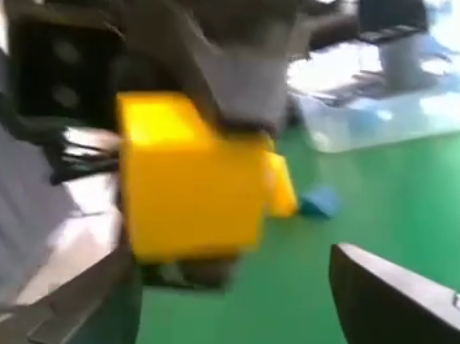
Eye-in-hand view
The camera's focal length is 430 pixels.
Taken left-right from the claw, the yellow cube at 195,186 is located 1.2 cm left.
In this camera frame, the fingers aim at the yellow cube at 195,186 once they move up.
